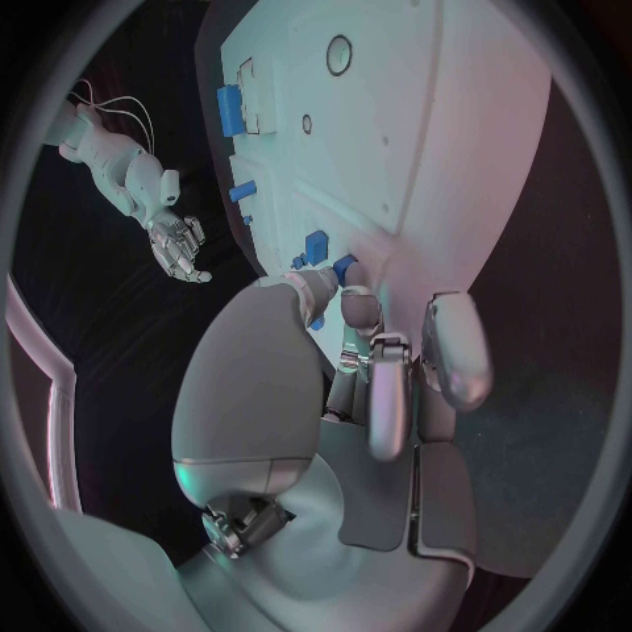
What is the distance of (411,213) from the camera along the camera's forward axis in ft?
0.296

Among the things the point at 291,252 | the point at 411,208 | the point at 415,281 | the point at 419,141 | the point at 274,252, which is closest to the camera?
the point at 419,141

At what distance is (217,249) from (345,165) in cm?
115.1

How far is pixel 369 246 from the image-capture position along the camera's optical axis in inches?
4.79

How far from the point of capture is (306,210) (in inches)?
6.33

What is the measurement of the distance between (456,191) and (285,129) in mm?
161

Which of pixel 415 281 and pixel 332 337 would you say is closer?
pixel 415 281

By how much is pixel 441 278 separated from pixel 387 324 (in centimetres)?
6.5

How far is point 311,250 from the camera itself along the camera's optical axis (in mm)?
153

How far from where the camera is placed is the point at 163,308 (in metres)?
0.788

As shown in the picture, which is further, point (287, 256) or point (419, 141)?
point (287, 256)

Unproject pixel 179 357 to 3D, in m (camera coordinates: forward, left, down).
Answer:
(0.731, 0.700, 0.168)

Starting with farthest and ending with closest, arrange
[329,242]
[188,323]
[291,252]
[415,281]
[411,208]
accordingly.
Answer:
1. [188,323]
2. [291,252]
3. [329,242]
4. [415,281]
5. [411,208]

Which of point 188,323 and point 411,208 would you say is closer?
point 411,208

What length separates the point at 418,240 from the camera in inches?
3.72

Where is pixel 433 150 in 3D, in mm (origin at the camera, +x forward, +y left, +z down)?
(62, -58, -66)

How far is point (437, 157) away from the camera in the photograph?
62 millimetres

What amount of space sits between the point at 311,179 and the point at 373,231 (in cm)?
6.6

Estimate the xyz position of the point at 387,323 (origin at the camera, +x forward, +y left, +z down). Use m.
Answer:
(0.150, -0.062, 0.005)

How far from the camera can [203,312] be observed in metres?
0.850

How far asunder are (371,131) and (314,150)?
5.6 cm

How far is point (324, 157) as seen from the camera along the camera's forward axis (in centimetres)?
11.3

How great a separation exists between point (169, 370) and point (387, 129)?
1047mm
